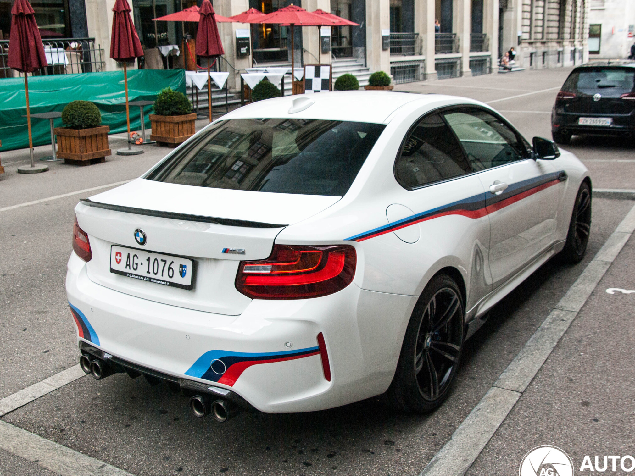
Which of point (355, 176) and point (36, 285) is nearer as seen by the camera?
point (355, 176)

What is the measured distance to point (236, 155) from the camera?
3.64m

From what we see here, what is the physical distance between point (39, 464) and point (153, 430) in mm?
532

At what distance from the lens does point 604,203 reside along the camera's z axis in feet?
27.3

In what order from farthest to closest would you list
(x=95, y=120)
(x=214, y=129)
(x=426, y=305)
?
(x=95, y=120), (x=214, y=129), (x=426, y=305)

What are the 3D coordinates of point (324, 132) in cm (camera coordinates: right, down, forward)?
(4, -56, 360)

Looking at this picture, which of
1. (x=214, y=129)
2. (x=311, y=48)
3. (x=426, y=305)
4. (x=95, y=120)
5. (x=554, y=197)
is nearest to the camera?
(x=426, y=305)

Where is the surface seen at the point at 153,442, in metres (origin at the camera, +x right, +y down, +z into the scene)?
(-0.78, 0.97, 3.25)

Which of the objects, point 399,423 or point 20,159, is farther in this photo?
point 20,159

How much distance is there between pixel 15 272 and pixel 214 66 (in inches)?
686

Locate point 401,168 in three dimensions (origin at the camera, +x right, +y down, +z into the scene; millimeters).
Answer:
(426, -349, 3442)

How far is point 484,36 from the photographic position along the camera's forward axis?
4360 cm

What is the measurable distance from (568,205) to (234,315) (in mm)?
3464

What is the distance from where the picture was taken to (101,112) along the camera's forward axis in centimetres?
1548

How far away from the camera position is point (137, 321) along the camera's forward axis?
298 cm

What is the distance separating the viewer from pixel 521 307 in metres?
4.95

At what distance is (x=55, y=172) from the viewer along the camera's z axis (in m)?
11.5

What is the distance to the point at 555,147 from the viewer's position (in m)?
4.87

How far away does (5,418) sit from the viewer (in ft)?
11.5

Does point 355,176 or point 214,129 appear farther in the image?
point 214,129

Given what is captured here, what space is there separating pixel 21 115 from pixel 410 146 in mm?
11994

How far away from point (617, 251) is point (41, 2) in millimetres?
21559

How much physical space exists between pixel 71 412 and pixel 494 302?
8.03 feet
